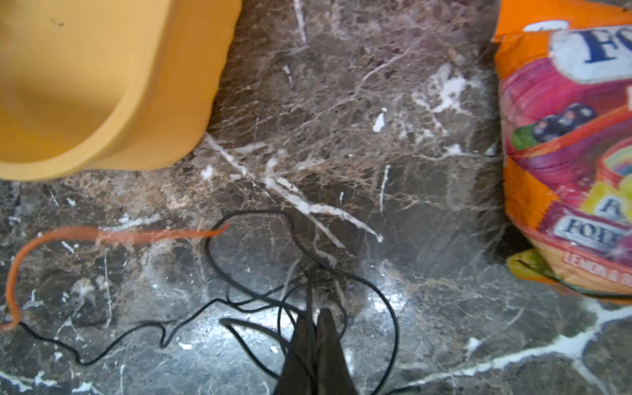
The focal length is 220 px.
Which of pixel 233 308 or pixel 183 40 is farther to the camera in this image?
pixel 233 308

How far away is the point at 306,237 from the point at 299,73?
0.10m

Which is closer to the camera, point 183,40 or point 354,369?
point 183,40

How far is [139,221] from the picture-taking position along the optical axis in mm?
142

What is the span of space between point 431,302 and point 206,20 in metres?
0.19

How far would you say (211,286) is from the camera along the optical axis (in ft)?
0.46

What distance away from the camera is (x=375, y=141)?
137 mm

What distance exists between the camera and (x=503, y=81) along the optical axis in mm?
122

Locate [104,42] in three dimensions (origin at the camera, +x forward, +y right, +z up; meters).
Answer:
(0.141, -0.135, 0.092)

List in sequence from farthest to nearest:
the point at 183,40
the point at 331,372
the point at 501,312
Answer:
1. the point at 501,312
2. the point at 183,40
3. the point at 331,372

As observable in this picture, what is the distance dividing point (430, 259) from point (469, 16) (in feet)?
0.47

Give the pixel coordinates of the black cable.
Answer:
[249, 213]

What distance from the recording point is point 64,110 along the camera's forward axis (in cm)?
14.0

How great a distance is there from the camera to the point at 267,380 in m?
0.14

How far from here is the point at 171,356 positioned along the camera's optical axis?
141 mm

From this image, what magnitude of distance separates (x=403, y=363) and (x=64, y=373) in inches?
8.56

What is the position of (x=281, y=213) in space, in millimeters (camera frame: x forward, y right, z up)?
(139, -21, -11)

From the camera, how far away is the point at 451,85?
136 millimetres
